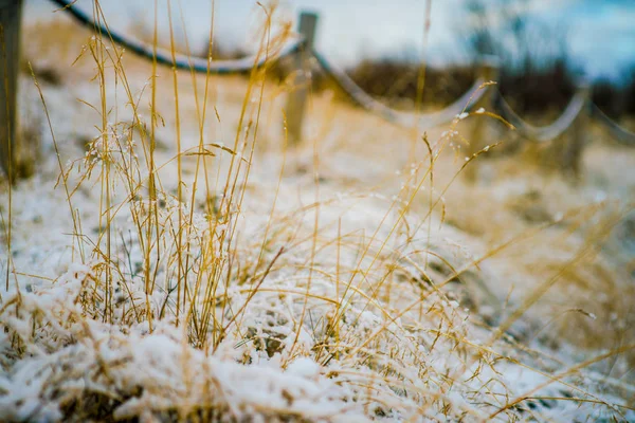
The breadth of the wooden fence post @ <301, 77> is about 0.1 m.
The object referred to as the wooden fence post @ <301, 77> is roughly 0.9 m long.
